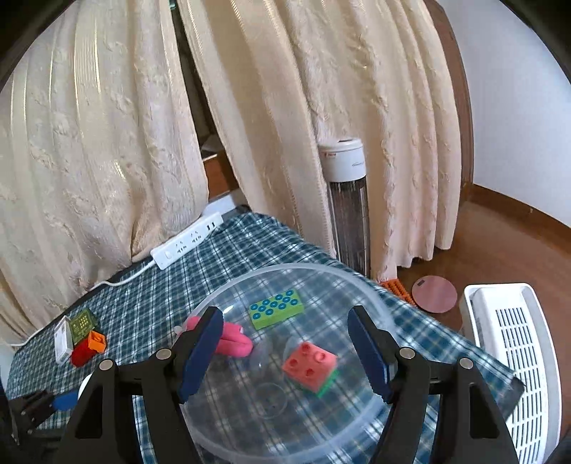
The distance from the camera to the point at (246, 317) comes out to 26.5 centimetres.
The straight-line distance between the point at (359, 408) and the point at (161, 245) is 45.8 centimetres.
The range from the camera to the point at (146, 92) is 26.5 centimetres.
